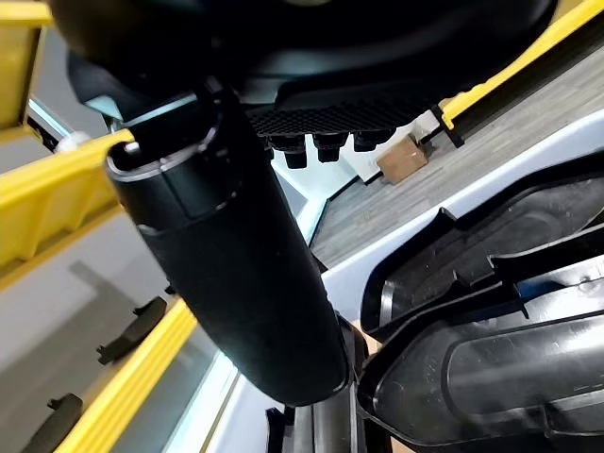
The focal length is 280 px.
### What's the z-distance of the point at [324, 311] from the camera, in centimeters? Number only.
7.5

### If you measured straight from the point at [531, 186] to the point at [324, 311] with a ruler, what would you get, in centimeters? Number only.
32.3

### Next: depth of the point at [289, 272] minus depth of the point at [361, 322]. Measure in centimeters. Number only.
-31.5

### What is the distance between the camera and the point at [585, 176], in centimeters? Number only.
25.8

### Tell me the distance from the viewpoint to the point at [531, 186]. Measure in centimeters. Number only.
29.2

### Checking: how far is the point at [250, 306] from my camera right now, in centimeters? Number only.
6.4

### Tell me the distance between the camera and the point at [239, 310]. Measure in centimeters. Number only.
6.5

